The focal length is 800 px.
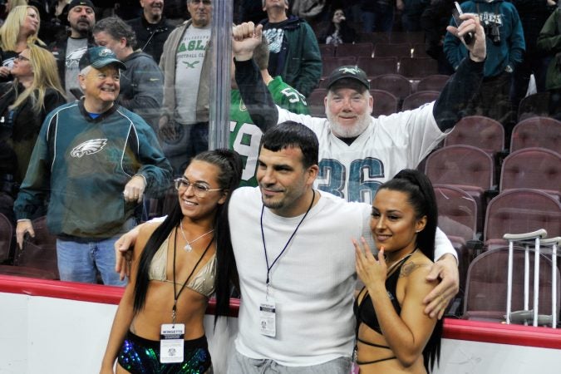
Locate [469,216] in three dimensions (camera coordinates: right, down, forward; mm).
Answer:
(787, 123, 3344)

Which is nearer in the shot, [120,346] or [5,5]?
[120,346]

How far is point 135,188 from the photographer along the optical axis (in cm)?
366

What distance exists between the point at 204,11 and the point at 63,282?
4.47 feet

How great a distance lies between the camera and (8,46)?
13.5 feet

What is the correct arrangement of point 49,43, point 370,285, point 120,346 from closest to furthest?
point 370,285, point 120,346, point 49,43

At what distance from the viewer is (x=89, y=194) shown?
374 centimetres

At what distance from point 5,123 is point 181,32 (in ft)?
3.66

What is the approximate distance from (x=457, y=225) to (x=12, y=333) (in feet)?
6.44

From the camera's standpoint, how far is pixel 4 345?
11.5 ft

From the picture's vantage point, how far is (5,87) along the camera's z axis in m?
4.11

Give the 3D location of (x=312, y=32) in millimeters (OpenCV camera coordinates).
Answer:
(147, -719, 3736)

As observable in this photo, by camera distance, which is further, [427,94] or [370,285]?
[427,94]

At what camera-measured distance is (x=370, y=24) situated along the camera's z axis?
152 inches

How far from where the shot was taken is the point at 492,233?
128 inches

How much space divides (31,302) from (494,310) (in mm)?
1930

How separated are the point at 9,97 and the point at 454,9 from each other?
7.48ft

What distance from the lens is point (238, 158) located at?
3053 mm

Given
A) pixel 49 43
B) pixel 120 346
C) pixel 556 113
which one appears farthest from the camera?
pixel 49 43

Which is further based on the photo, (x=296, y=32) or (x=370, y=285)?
(x=296, y=32)

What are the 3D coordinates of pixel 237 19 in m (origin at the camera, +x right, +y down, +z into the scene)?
(-0.19, -0.75, 3.58)

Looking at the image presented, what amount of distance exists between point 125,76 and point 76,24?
1.48 feet

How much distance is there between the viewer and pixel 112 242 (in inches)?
142
